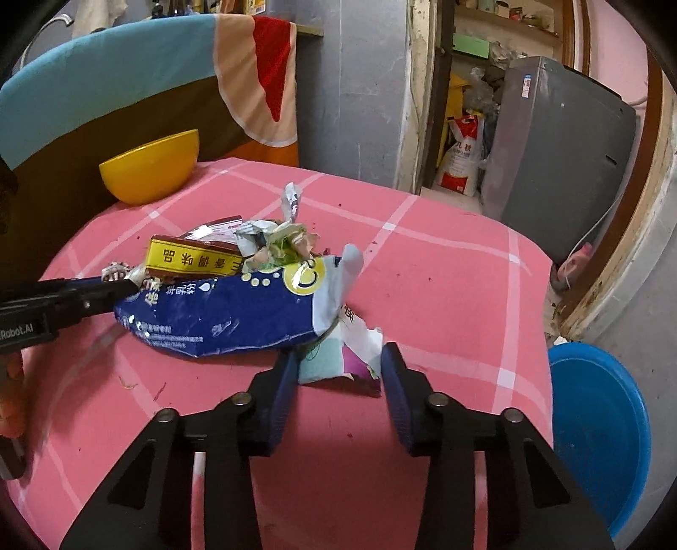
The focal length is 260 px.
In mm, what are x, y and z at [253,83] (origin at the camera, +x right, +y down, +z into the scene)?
(-145, -350, 341)

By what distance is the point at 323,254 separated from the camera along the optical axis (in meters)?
0.186

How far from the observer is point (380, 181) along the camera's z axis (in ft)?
2.106

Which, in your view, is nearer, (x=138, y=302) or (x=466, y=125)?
(x=138, y=302)

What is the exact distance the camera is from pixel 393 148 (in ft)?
1.857

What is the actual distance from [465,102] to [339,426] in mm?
1618

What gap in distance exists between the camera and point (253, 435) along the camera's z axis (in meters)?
0.064

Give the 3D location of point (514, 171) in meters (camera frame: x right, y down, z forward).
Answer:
(0.667, -0.414, 0.739)

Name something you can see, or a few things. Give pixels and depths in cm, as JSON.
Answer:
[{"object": "torn wrapper", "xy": [339, 360], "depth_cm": 10.5}]

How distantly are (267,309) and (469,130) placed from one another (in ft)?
4.859

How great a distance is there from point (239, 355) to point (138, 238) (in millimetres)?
173

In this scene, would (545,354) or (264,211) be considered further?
(264,211)

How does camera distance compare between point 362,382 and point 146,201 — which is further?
point 146,201

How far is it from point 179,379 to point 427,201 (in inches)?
10.03

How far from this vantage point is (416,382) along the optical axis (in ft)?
0.286

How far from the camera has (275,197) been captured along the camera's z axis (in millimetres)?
244

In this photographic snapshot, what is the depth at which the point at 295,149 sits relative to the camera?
1.595ft

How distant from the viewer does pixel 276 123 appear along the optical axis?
435 millimetres
